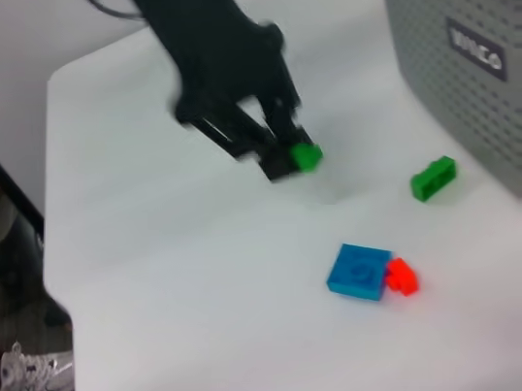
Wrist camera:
Question: If a level laser beam moves downward across the image from its top, which of the small green block at (440, 172) or the blue block at (359, 270) does it cross first?
Answer: the small green block

Question: Suppose the lens faces north horizontally: is the blue block at (359, 270) more to the west or east of the image centre?
Answer: east

Question: Sweeping the small green block at (440, 172) farther from the blue block at (359, 270): fingers go on which side of the small green block at (440, 172), right or left, in the camera view?
Answer: left

Question: A curtain is raised over the photo from its bottom edge. Which of the blue block at (359, 270) or the small green block at (440, 172) gets covered first?
Answer: the blue block

Question: Cutting the print down the middle and keeping only the right piece, would you still have most of the small green block at (440, 172)?
Answer: yes

